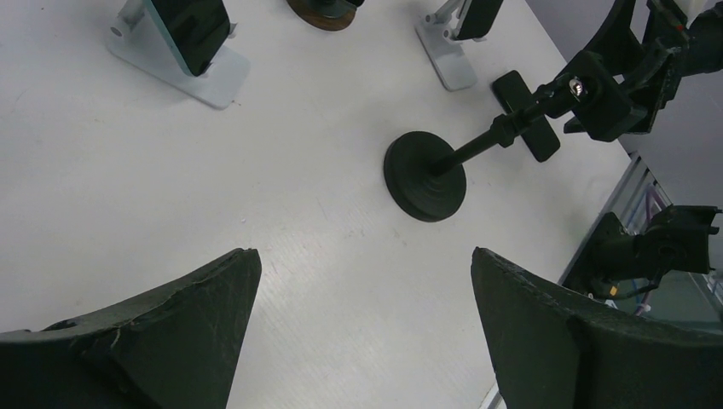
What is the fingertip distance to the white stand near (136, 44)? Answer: 31.7 cm.
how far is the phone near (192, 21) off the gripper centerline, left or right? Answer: Left by 13.2 cm.
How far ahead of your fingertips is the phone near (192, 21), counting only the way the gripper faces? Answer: 20.5 cm.
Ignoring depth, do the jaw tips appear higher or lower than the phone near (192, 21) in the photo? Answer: Lower.
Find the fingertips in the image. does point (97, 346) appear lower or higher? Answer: Lower.
